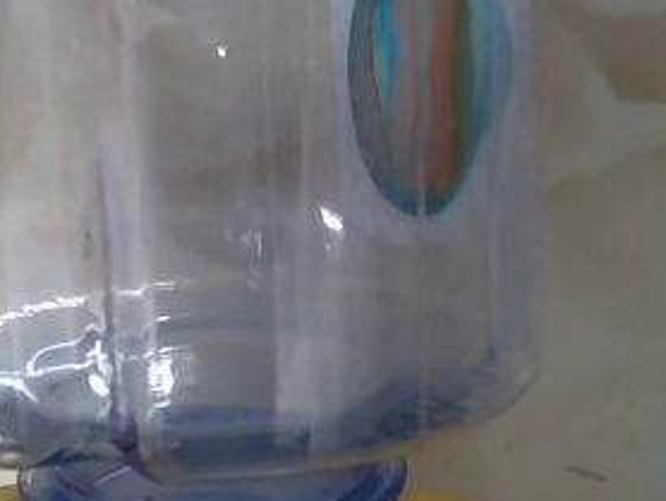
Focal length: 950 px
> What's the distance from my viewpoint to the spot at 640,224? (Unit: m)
~0.103 m
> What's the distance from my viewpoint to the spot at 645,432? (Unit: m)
~0.107 m
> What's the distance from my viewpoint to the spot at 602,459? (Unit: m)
~0.109 m
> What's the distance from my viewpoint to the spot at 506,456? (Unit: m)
~0.111 m
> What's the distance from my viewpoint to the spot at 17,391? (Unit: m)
~0.075 m
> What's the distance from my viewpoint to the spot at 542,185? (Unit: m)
~0.104 m
